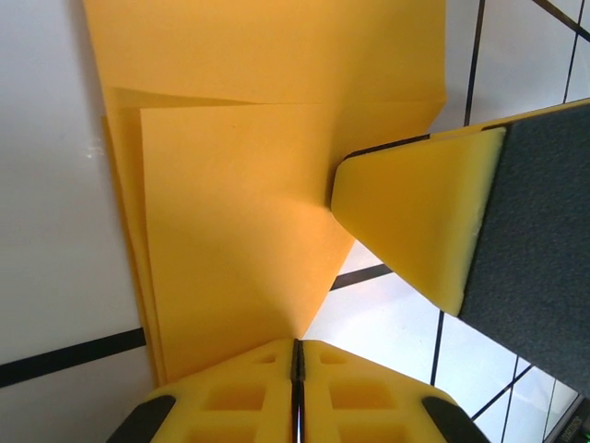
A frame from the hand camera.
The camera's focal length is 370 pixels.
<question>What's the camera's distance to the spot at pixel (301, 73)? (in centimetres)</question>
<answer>8.3</answer>
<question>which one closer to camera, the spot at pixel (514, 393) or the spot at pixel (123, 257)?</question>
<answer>spot at pixel (123, 257)</answer>
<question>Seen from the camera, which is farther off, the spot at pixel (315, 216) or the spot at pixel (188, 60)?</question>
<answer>spot at pixel (315, 216)</answer>
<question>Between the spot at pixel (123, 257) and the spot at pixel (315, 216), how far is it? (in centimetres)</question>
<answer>4.6</answer>
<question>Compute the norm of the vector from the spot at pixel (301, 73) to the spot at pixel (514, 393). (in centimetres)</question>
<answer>24.8</answer>
